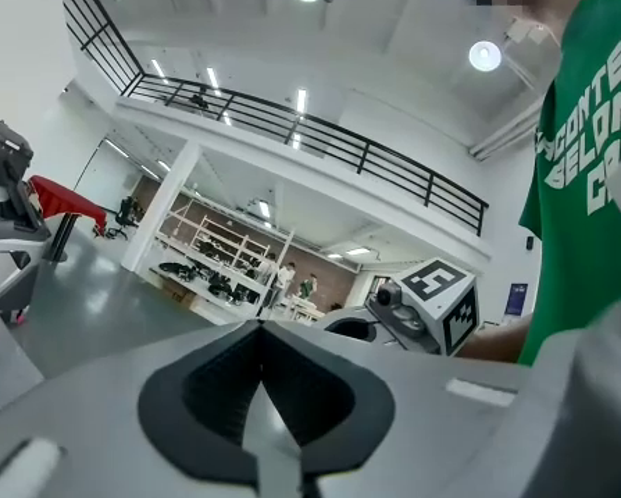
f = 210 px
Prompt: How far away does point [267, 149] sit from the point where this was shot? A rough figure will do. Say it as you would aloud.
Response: two hundred eighty-four centimetres

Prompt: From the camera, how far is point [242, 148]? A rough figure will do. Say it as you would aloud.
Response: two hundred eighty-six centimetres

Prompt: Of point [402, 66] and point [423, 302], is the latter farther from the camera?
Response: no

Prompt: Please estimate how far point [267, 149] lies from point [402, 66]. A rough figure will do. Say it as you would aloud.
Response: three hundred seventy-one centimetres

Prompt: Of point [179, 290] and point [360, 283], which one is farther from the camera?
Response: point [360, 283]

